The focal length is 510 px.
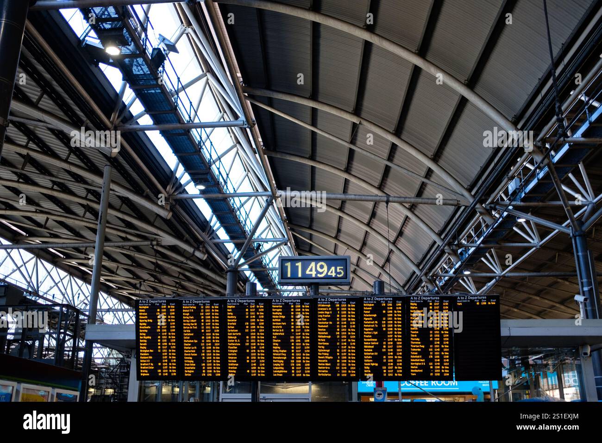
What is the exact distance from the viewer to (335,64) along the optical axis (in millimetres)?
18672

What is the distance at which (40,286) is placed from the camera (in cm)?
3938

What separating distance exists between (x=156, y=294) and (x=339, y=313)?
142 ft

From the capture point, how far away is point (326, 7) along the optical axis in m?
16.0

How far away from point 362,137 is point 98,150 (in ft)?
37.2

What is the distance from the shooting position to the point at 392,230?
1152 inches

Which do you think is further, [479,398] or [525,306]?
[525,306]

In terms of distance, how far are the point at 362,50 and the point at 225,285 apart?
30693 millimetres

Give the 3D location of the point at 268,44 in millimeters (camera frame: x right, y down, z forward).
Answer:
(-1182, -6487, 18859)

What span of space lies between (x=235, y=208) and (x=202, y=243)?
4423mm

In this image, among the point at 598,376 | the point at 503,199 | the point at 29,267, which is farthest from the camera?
the point at 29,267

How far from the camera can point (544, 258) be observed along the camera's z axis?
29.3 m

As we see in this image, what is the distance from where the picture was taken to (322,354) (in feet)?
38.5

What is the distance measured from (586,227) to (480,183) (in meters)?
3.83

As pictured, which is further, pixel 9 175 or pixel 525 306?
pixel 525 306

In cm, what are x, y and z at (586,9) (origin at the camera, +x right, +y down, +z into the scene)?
(667, -496, 1200)

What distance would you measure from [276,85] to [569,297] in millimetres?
27284

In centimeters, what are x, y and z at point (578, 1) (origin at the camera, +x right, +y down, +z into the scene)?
(650, -515, 1205)

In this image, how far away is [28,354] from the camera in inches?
654

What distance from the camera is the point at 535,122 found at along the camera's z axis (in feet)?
47.6

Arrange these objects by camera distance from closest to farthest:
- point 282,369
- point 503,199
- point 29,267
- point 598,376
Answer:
point 282,369 < point 598,376 < point 503,199 < point 29,267

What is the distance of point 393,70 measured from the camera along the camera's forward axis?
17.9 m
